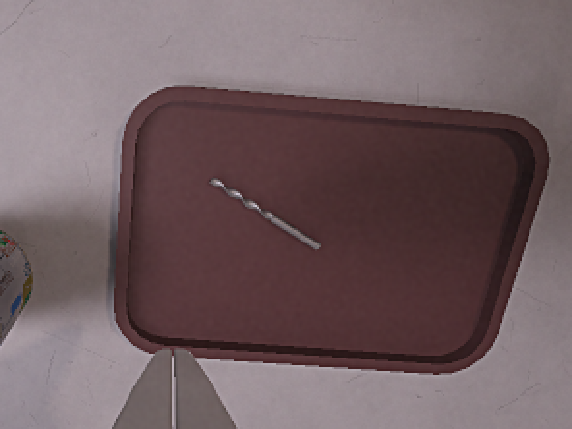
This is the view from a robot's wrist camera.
the tray near [350, 186] distance from lens (m) = 0.26
point-to-point distance the surface at [143, 18]–the tray near [350, 186] (m) = 0.12
distance from camera to the surface at [312, 114] (m) = 0.25
camera range gap the surface at [532, 72] over the surface at [143, 18] (m) = 0.04
range to the surface at [250, 60] (m) = 0.24
Euclidean distance the surface at [329, 155] to the surface at [532, 72] (m) = 0.09
distance the surface at [250, 60] to the surface at [549, 412] (m) = 0.24
